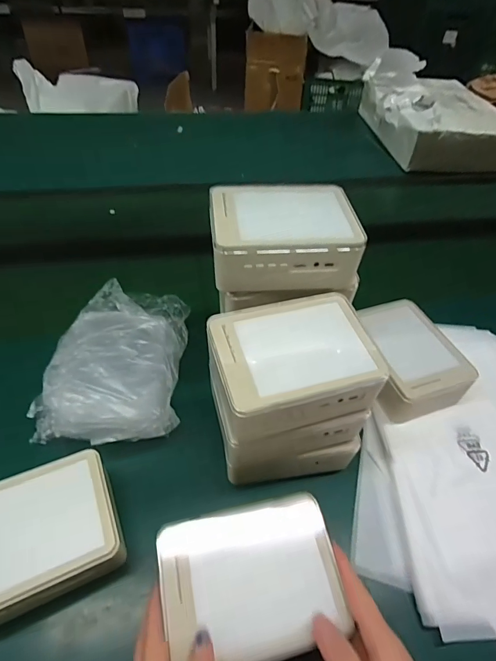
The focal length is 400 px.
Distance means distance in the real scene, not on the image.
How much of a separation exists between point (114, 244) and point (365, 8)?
2090 millimetres

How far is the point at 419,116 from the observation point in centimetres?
86.9

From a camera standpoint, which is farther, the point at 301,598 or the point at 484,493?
the point at 484,493

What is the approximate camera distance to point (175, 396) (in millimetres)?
484

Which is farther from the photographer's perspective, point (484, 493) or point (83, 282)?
point (83, 282)

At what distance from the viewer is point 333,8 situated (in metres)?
2.11

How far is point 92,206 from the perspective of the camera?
83.3 centimetres

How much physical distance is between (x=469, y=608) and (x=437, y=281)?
112.9 cm

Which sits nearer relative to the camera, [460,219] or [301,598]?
[301,598]

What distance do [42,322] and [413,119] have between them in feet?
2.90

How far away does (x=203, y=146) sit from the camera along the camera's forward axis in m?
0.91

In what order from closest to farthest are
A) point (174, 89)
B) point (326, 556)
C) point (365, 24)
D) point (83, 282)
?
point (326, 556), point (83, 282), point (174, 89), point (365, 24)

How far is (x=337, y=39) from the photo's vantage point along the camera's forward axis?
7.241 ft

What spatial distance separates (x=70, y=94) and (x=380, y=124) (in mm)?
1233

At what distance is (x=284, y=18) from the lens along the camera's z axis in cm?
216.0

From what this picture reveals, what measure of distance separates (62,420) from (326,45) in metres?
2.58

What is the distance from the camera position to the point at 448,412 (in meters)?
0.47

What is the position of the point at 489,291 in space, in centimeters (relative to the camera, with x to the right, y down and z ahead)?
(73.7, -11.9, 120.1)

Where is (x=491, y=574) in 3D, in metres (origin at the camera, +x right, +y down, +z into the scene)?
(0.235, 0.237, 0.384)

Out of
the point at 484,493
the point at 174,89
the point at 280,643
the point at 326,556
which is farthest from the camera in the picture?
the point at 174,89

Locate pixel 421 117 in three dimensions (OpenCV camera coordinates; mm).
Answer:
(382, -470, 867)

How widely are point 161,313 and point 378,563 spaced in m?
0.39

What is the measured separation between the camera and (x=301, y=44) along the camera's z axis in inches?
82.36
